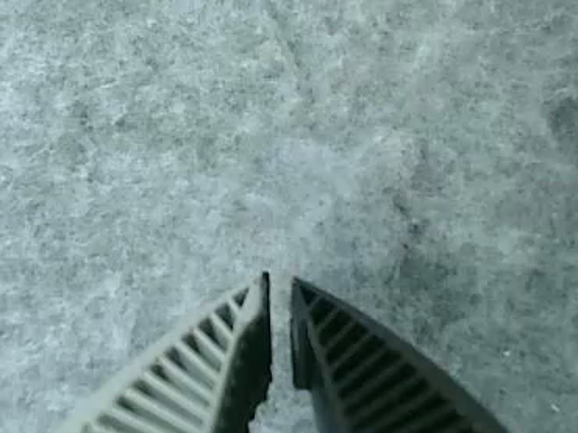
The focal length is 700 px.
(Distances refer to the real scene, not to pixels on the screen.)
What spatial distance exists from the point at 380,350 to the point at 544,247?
0.175 ft

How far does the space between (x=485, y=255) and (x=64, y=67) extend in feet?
0.33

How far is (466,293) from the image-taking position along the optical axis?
5.45 inches

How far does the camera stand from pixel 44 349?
14.7cm

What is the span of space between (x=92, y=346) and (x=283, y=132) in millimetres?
59

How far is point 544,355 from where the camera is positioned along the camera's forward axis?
134 mm

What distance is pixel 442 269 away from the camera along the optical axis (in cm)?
14.0

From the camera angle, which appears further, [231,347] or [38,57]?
[38,57]

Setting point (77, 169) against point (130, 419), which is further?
point (77, 169)

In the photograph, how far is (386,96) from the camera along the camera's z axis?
5.90 inches

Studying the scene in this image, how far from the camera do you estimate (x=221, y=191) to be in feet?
0.49

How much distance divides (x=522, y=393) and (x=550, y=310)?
0.056ft

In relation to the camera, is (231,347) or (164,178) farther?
(164,178)

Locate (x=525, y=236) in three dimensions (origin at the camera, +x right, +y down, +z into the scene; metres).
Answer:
(0.048, 0.004, 0.140)

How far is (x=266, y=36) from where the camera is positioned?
0.515 feet

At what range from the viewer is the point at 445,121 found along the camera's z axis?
0.482 ft

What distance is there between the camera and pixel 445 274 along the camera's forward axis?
140 mm

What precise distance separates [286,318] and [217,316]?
0.101ft

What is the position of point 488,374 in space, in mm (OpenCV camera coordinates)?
(39, 31, 134)

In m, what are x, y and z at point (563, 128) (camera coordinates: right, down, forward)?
(0.057, -0.018, 0.143)

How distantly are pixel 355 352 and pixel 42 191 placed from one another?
85mm
